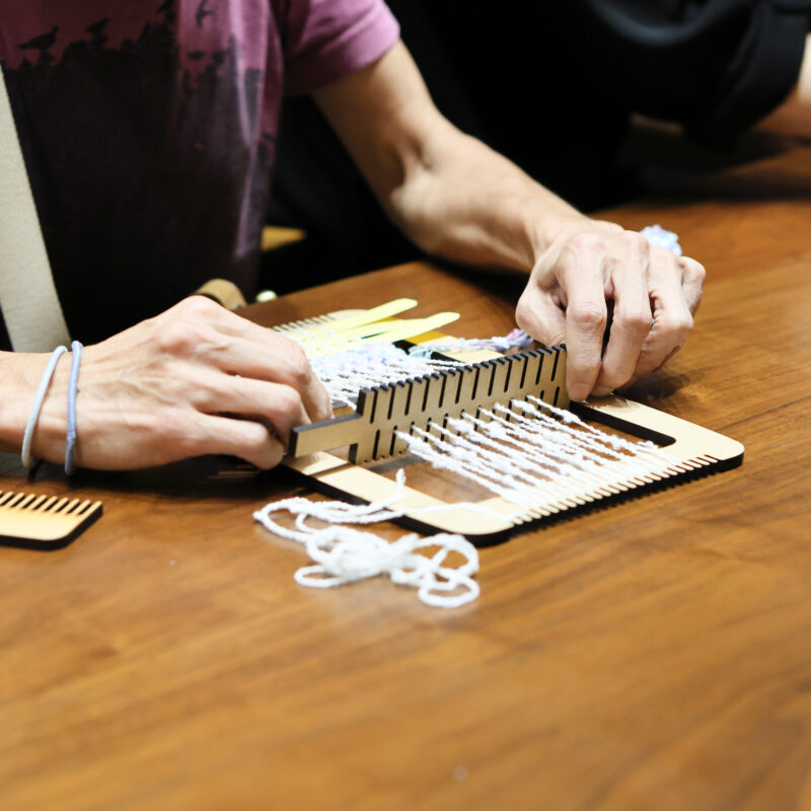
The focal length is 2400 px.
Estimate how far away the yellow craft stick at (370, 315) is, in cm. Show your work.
Edge pixels: (326, 329), (416, 301)
Real size ≈ 5.1 cm
Size in pixels = √((416 - 326)² + (329 - 301)²) = 94 px
Distance from the camera = focal length × real size / size in pixels = 2400 × 5.1 / 94 = 130.2 cm
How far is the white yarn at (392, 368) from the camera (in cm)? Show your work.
Edge pixels: (334, 408), (452, 361)
Real size ≈ 6.4 cm
Size in pixels = √((452 - 334)² + (408 - 361)²) = 127 px
Distance from the camera = focal length × real size / size in pixels = 2400 × 6.4 / 127 = 120.9 cm
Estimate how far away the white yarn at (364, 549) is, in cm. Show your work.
Edge pixels: (253, 517), (477, 552)
Real size ≈ 9.9 cm
Size in pixels = √((477 - 253)² + (552 - 517)²) = 227 px
Distance from the camera = focal length × real size / size in pixels = 2400 × 9.9 / 227 = 104.7 cm
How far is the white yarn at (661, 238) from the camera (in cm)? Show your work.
Edge pixels: (640, 231), (682, 252)
Real size ≈ 2.7 cm
Size in pixels = √((682 - 640)² + (252 - 231)²) = 47 px
Distance from the camera = focal length × real size / size in pixels = 2400 × 2.7 / 47 = 137.9 cm
